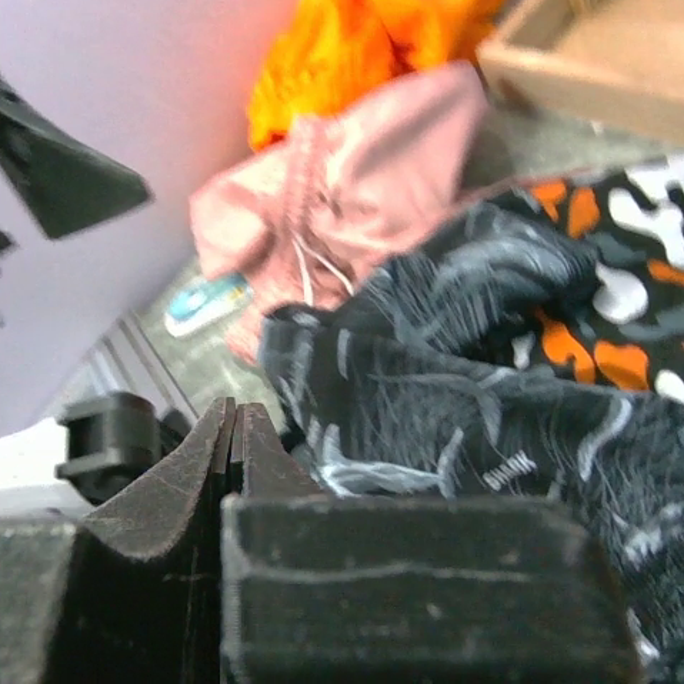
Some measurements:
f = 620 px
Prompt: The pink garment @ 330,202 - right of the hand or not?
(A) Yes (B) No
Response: A

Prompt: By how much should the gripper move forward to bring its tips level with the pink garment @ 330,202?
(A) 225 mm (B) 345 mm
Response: B

